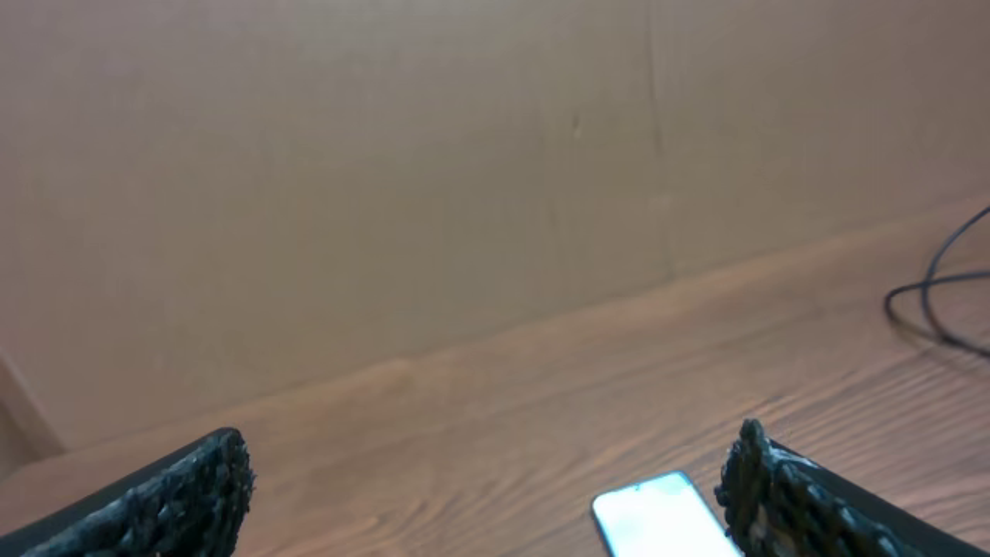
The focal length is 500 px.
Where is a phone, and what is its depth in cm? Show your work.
Position in the image: (658, 523)
Opposite edges: (594, 514), (712, 514)
Apparent size = 712 - 594 = 118 px
Actual size ≈ 8.2 cm
Distance = focal length · actual size / apparent size = 500 · 8.2 / 118 = 34.7 cm
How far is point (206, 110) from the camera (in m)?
0.532
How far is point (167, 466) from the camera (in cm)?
7.5
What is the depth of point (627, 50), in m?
0.575
